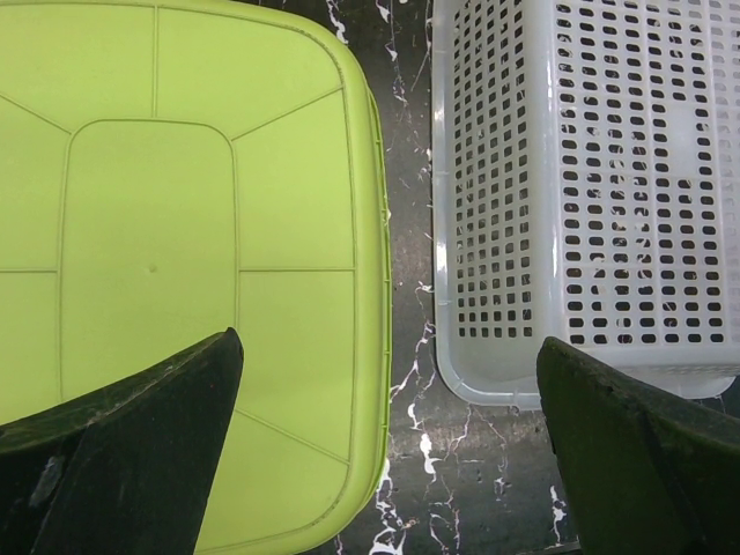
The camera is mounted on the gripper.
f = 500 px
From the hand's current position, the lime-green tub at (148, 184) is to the left.
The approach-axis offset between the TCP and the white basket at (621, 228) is 0.136 metres.
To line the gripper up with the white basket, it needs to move 0.138 metres right.
